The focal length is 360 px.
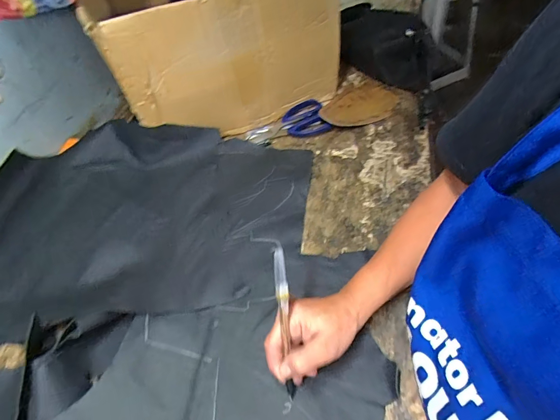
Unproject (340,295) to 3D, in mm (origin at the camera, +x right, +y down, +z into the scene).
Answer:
(63, 90, 370)

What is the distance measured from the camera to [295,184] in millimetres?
542

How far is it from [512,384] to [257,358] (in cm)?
24.2

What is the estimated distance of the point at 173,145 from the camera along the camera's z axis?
1.947 feet

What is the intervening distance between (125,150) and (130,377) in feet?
1.181

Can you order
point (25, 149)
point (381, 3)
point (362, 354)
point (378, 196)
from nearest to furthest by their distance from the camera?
point (362, 354) < point (378, 196) < point (25, 149) < point (381, 3)

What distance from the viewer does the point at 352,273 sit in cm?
43.9

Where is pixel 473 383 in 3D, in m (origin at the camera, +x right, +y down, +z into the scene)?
(0.151, 0.135, 0.277)

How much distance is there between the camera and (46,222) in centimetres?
51.4

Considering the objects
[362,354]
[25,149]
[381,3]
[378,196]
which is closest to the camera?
[362,354]

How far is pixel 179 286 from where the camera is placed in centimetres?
45.2

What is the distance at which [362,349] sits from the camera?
38.0 centimetres

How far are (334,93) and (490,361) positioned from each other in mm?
523

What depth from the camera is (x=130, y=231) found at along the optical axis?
51.8 cm

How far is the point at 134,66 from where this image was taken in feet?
1.558

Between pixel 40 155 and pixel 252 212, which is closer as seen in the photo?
pixel 252 212

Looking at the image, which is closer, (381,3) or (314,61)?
(314,61)

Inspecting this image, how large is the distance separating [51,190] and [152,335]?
300 mm

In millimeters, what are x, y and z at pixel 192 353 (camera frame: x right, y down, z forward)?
(-100, 164, 405)

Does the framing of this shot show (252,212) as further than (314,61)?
No

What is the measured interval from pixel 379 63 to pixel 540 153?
1.684 ft

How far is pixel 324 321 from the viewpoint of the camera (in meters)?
0.343

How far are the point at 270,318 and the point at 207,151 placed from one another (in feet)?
1.000
